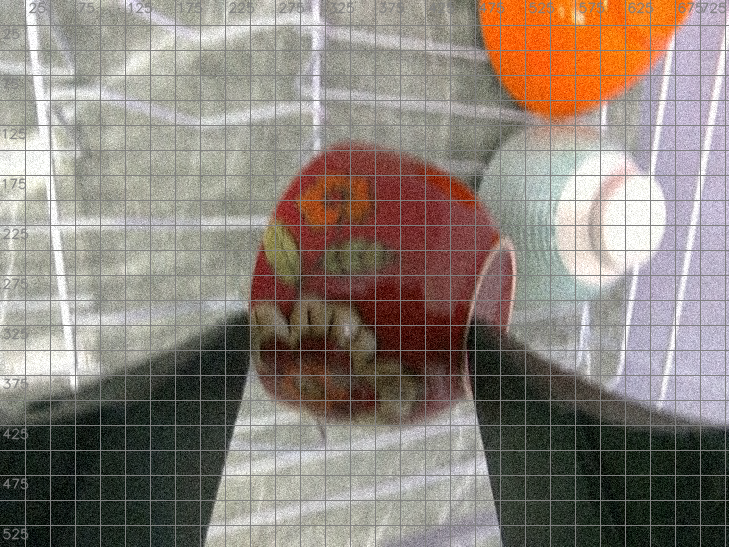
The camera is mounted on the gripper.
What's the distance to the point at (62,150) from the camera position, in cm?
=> ~19 cm
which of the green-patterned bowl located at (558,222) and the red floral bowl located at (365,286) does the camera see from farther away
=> The green-patterned bowl
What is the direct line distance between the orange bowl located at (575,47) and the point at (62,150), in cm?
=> ~24 cm
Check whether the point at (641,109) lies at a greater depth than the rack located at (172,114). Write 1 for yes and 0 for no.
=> 1
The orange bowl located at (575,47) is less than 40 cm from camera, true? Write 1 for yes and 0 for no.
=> 1
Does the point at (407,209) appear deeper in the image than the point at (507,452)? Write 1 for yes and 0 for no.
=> 1
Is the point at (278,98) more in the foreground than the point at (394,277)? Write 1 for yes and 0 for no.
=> 0
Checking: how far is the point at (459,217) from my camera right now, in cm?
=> ~14 cm
